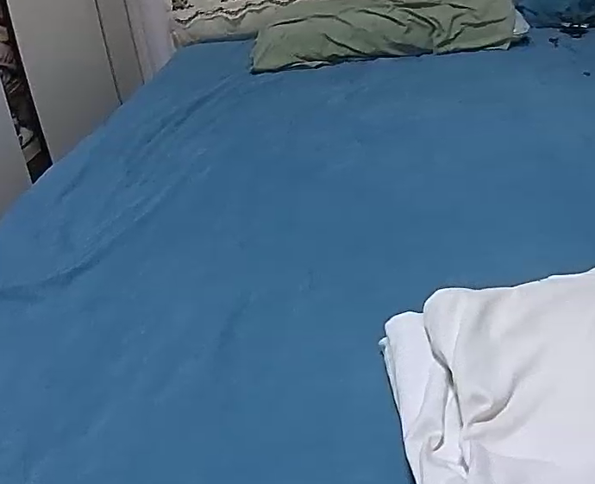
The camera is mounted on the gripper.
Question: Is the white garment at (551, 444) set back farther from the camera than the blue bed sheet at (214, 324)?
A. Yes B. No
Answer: B.

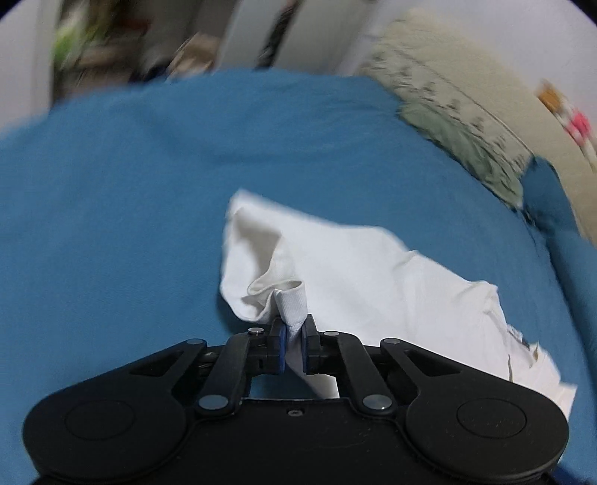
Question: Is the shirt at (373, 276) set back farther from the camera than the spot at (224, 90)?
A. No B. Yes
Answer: A.

